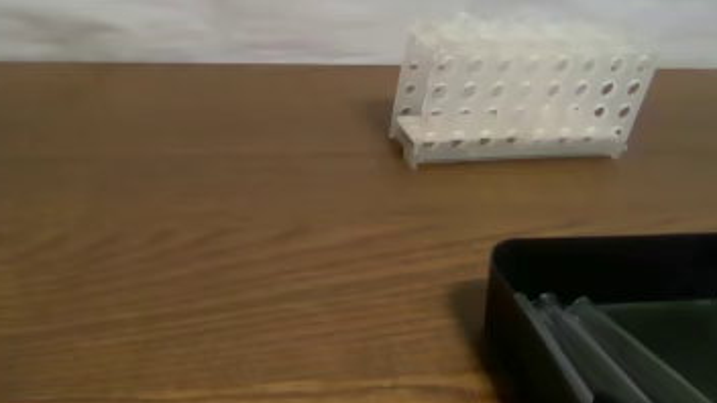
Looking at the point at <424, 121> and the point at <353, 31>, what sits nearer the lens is the point at <424, 121>.
